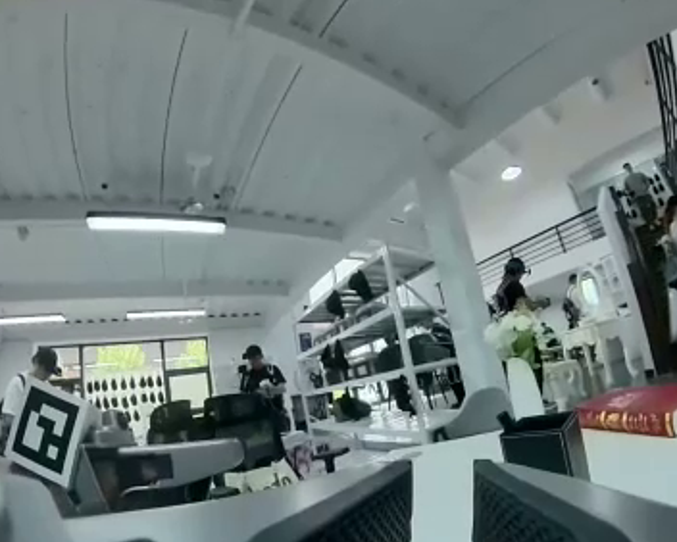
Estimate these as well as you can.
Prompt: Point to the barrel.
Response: Not in view.

Prompt: If I'm looking through this camera, how far away is point 231,377?
Response: 18.7 ft.

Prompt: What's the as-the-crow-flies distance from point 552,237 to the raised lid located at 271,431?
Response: Not visible.

Prompt: Find a pen holder. Give the pixel, then the depth in feet.
Response: 547,446, 0.7 ft

Prompt: am i right that point 577,162 is further from camera than point 206,494
Reply YES or NO.
Response: YES.

